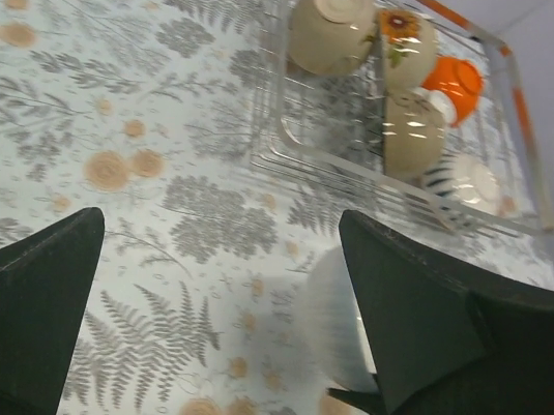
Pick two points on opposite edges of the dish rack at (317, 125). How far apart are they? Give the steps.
True size: about 40.4 cm
Edge pixels: (258, 36), (535, 147)
Size in the image = sqrt((535 - 258)^2 + (147 - 36)^2) = 298 px
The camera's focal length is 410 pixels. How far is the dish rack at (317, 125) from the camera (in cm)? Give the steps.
Distance from the camera = focal length * true size / size in the image = 410 * 40.4 / 298 = 55.6 cm
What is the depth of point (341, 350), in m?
0.28
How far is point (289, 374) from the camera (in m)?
0.40
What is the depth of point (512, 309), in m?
0.06
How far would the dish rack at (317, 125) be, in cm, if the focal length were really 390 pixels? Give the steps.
Distance from the camera = focal length * true size / size in the image = 390 * 40.4 / 298 = 52.9 cm
